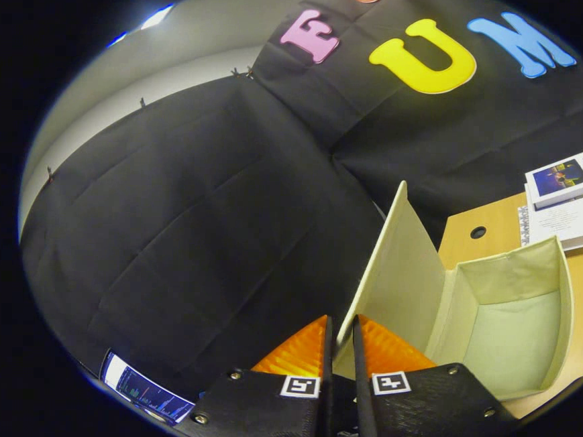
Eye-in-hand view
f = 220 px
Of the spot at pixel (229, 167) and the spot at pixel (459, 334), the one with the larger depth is the spot at pixel (229, 167).
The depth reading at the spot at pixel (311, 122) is 91.2 cm.
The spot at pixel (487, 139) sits 45.4 cm from the camera.
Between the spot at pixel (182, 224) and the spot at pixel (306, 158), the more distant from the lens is the spot at pixel (306, 158).
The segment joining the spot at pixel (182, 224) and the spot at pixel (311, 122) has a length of 72.1 cm.
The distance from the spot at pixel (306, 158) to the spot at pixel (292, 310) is 65.2 cm.
